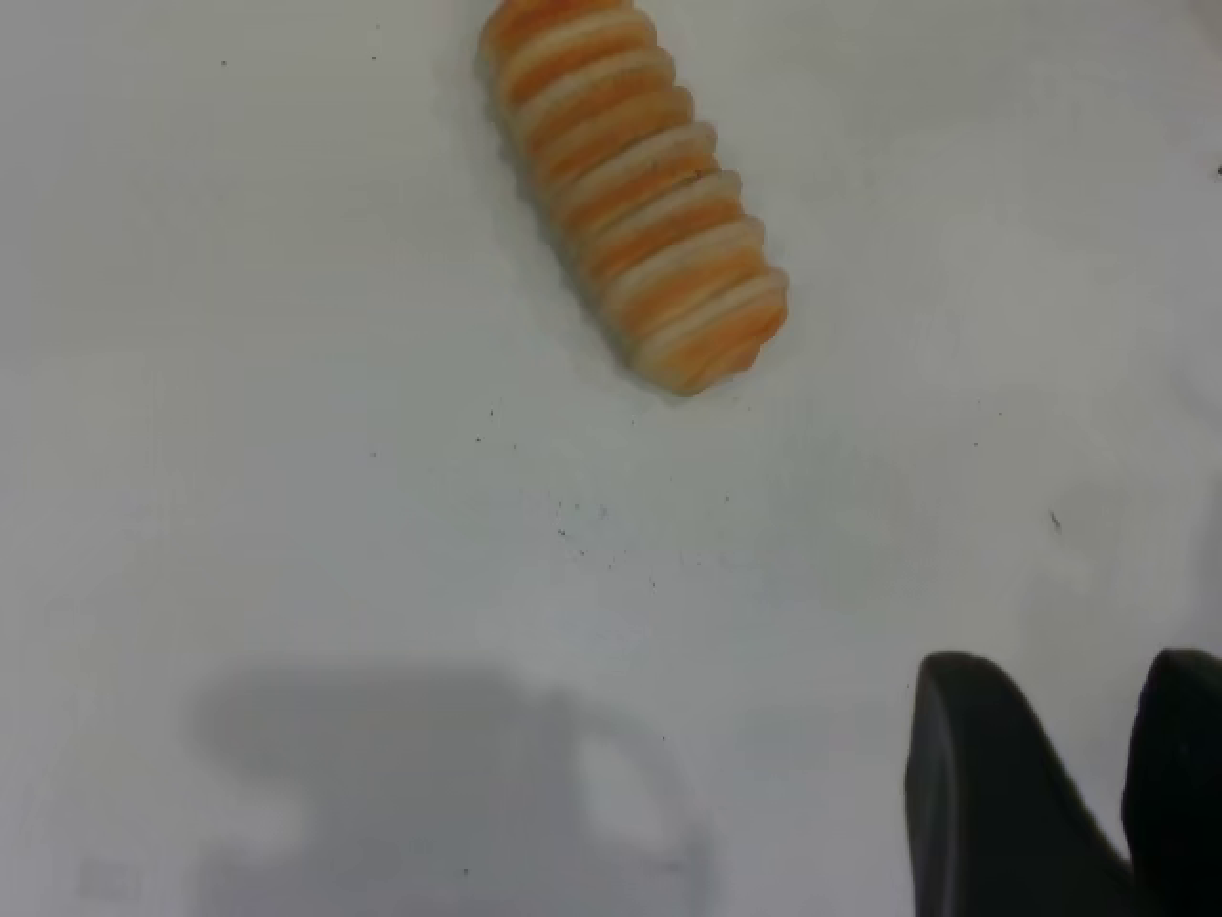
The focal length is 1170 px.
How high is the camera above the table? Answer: Approximately 15.3 inches
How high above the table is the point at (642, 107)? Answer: Approximately 1.6 inches
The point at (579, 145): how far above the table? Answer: Approximately 1.4 inches
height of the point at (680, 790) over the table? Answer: Approximately 0.0 inches
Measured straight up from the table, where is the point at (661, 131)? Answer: Approximately 1.6 inches
